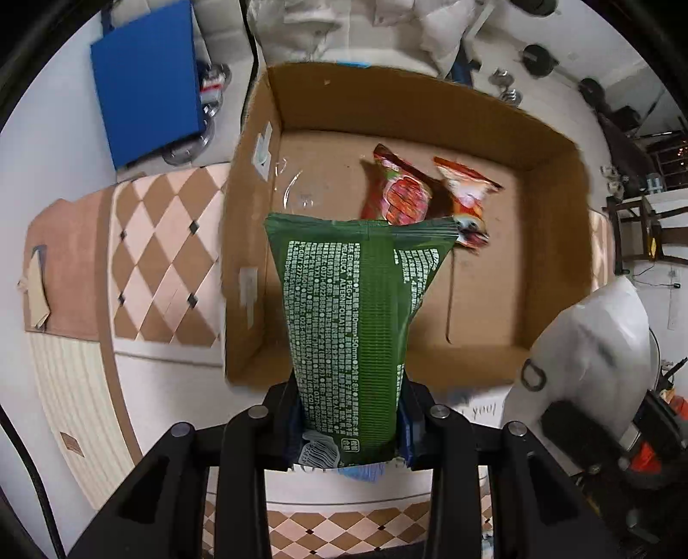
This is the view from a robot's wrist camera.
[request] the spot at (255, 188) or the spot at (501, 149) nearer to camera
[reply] The spot at (255, 188)
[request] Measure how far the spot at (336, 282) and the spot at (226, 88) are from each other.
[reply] 0.765 meters
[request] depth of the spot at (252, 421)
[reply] 0.068 meters
